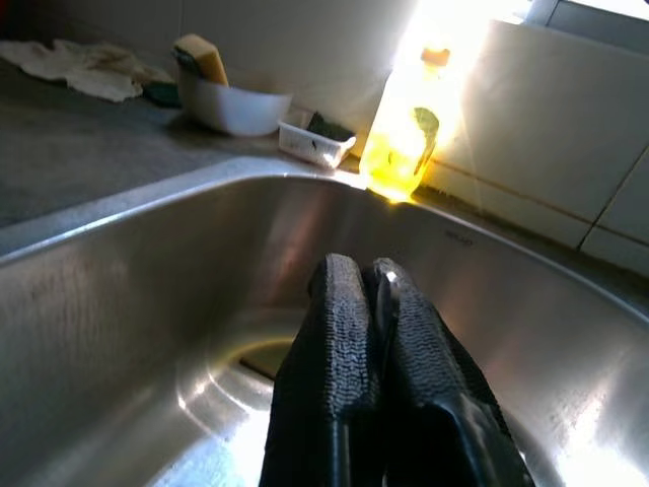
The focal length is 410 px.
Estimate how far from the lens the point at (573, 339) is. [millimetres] 378 mm from the camera.
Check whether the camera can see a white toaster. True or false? false
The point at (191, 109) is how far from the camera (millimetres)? I'd estimate 441 mm.
